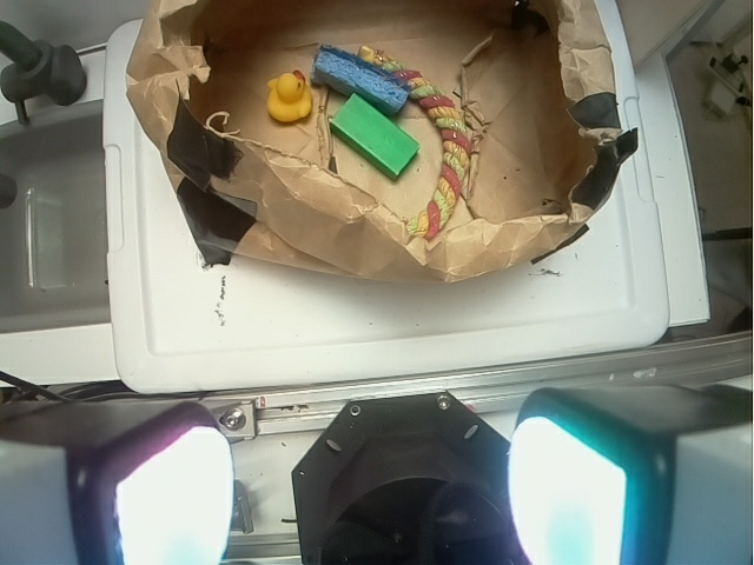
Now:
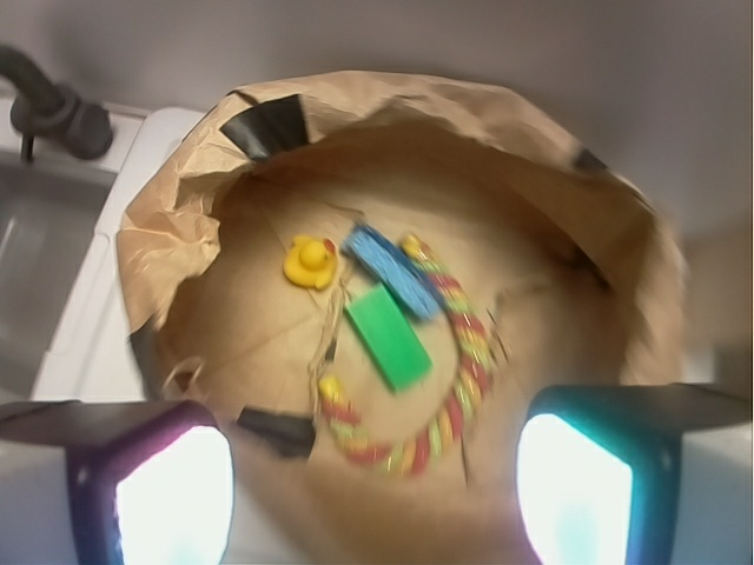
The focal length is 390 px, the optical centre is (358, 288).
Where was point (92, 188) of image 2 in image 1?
[87, 122]
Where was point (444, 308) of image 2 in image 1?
[414, 96]
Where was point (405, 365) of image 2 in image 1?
[397, 153]
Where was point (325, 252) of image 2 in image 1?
[297, 80]
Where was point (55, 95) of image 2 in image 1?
[34, 48]
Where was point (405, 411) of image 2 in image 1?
[410, 192]
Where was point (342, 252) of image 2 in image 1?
[313, 84]
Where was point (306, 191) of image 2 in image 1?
[264, 46]
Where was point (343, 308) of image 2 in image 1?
[330, 127]
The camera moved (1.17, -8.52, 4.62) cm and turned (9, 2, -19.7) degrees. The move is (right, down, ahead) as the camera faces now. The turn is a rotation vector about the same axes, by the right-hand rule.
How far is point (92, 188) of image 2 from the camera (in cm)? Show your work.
In image 1: (87, 122)
Lens distortion: too large to triangulate
Estimated depth ≈ 26.2 cm
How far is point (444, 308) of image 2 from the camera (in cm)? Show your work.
In image 1: (414, 96)
Lens distortion: small
Without the rotation = (414, 96) rotated by (-9, -2, 19.7) degrees = (445, 192)
Disparity in y = 192 − 308 = -116 px
Pixels from centre = 192 − 288 = -96 px
Depth = (focal length × move down − pixels from centre × move ahead) ÷ disparity = (390 × (-8.52) − (-96) × 4.62) ÷ (-116) = (-3322.8 − (-443.52)) ÷ (-116) = -2879.28 ÷ (-116) = 24.8 cm
